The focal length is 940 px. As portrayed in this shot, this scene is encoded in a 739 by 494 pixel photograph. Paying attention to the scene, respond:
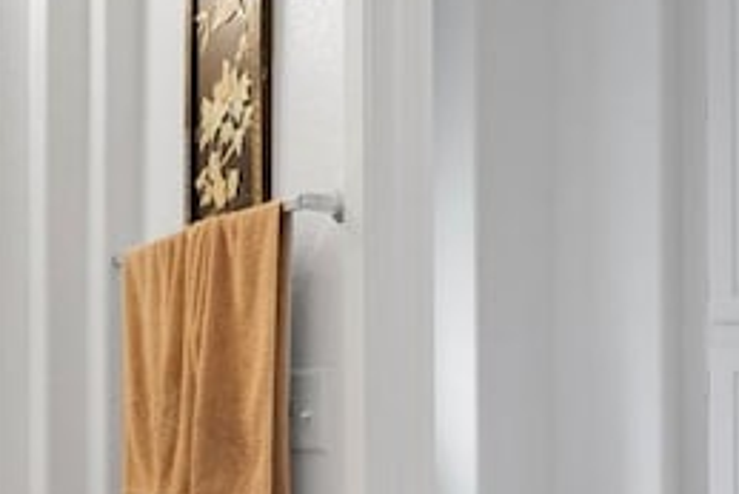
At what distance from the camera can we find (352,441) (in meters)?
1.33

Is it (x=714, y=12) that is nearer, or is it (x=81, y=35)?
(x=81, y=35)

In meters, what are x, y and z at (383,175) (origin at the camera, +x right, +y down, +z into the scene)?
(0.01, -0.10, 1.38)

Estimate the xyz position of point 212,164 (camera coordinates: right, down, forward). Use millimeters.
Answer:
(-283, -146, 1686)

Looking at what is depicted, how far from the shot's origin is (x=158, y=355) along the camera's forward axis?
5.24ft

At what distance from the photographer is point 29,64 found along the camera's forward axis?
195 centimetres

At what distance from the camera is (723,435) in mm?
2400

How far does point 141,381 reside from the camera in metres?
1.64

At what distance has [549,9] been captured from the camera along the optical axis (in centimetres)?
284

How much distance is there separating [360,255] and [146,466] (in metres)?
0.57

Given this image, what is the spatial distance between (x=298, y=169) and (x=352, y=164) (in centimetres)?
16

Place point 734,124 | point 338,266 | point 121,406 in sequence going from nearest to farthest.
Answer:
point 338,266
point 121,406
point 734,124

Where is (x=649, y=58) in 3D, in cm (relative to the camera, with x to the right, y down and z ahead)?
(65, -44, 257)

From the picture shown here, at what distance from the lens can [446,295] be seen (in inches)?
103

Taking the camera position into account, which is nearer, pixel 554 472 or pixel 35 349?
pixel 35 349

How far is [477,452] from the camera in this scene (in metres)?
2.49

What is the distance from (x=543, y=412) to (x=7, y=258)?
4.94 ft

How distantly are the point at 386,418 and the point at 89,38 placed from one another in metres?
1.11

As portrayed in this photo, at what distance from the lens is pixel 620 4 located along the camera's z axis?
2.66 m

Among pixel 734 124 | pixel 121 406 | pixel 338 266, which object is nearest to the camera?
pixel 338 266

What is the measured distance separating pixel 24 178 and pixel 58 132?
13cm

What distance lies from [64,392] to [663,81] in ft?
5.36
